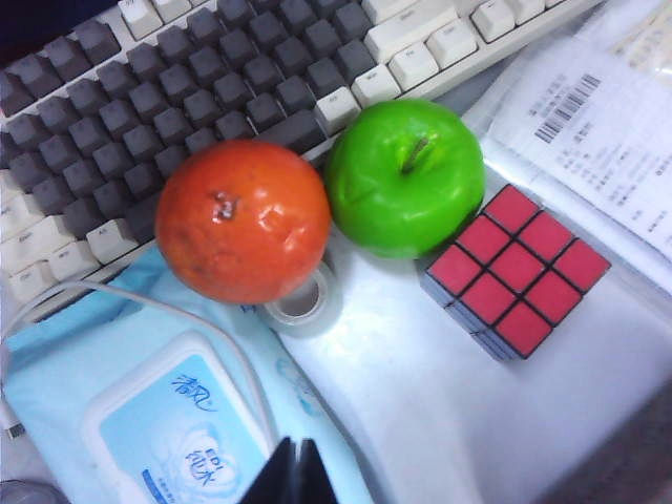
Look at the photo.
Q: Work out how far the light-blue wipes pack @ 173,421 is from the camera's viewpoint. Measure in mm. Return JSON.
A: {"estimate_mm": 227}
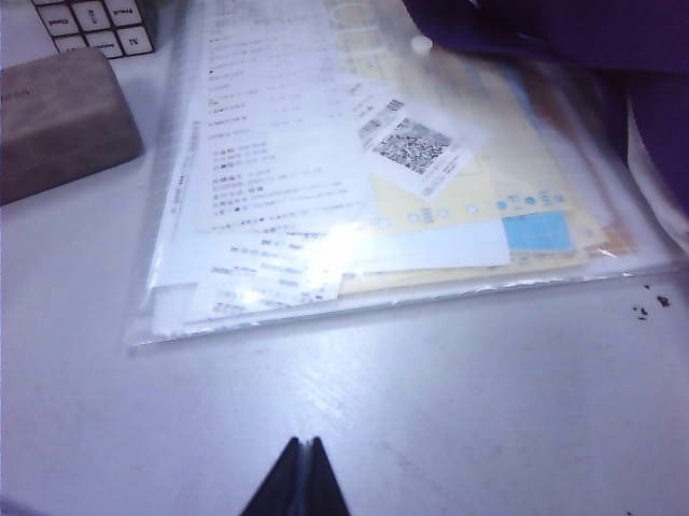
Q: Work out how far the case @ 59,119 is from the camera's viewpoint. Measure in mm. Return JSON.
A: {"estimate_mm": 227}
